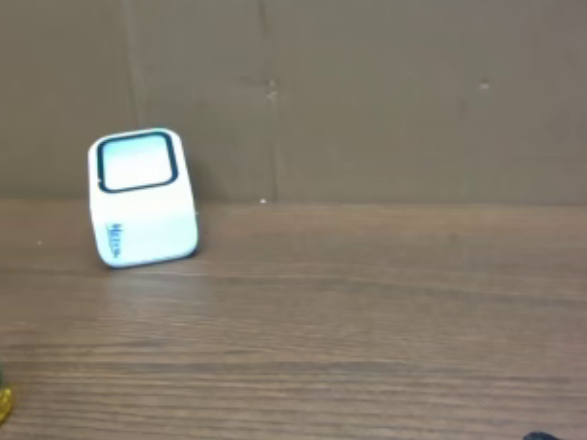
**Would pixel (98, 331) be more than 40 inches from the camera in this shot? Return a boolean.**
False

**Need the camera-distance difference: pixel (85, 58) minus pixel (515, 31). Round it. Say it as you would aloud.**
Four inches

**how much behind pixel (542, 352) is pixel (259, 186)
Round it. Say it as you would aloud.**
Ten inches

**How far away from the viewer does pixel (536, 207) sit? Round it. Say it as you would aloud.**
Twenty-four inches

